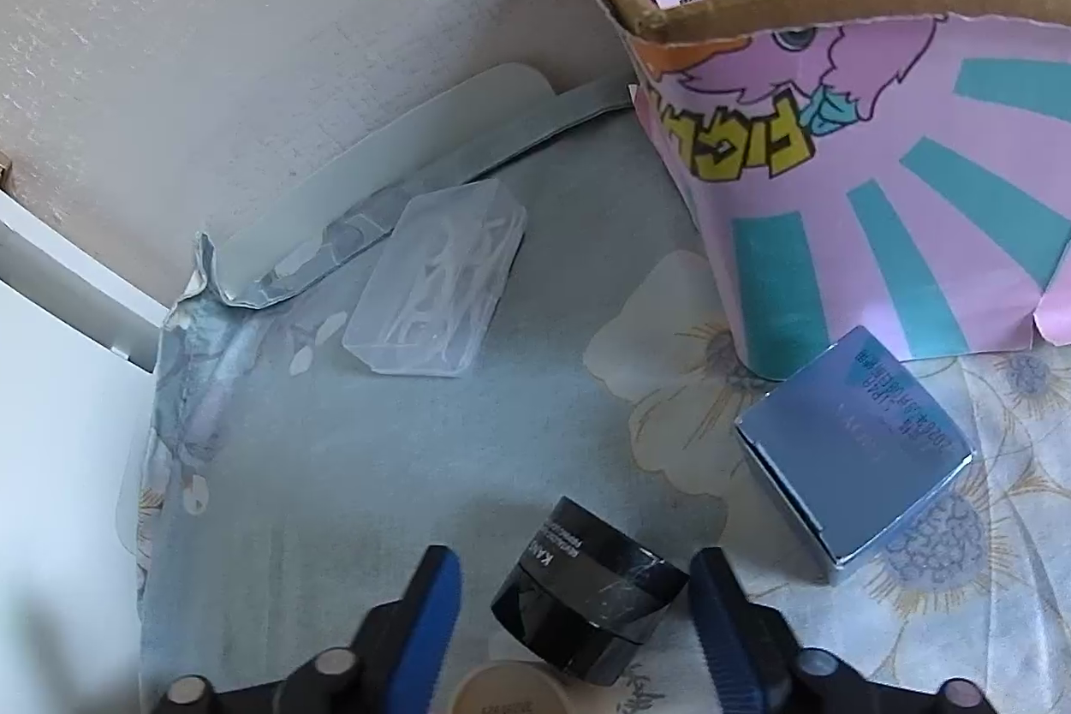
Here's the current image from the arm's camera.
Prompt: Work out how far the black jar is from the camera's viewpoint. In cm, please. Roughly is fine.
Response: 10 centimetres.

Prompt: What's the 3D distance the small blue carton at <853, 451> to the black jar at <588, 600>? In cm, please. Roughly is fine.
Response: Around 6 centimetres.

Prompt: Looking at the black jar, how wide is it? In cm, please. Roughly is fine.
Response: Probably around 3 centimetres.

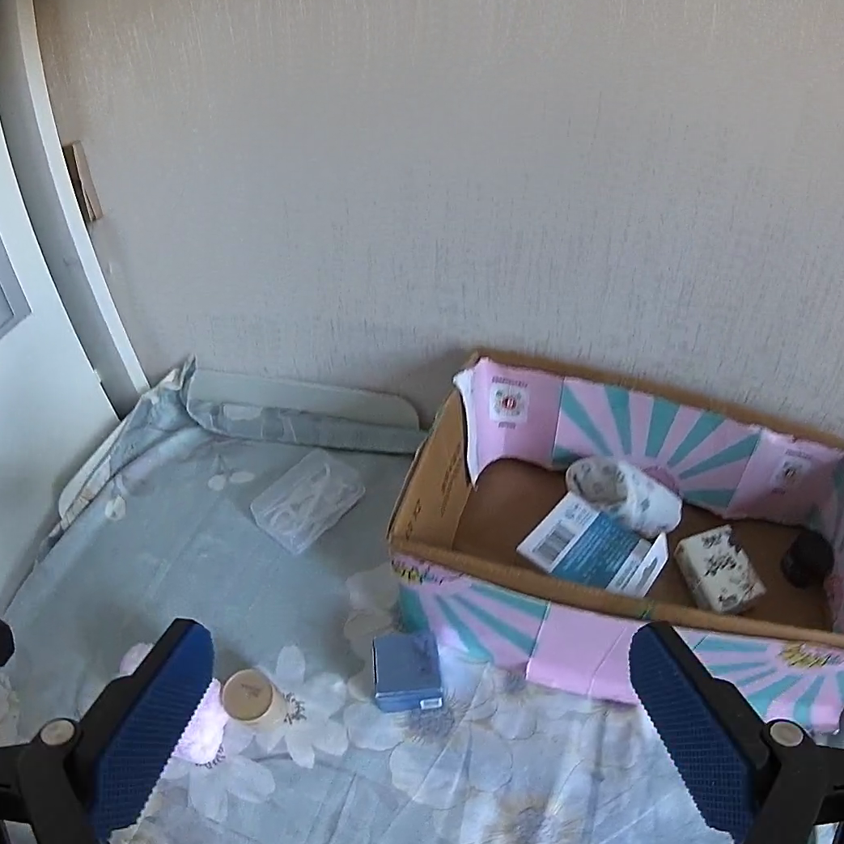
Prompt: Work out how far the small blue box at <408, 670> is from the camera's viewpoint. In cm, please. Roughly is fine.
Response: 27 centimetres.

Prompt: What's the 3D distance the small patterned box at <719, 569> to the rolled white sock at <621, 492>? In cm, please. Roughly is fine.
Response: Around 9 centimetres.

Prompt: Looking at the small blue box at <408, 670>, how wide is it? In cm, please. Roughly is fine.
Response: Probably around 4 centimetres.

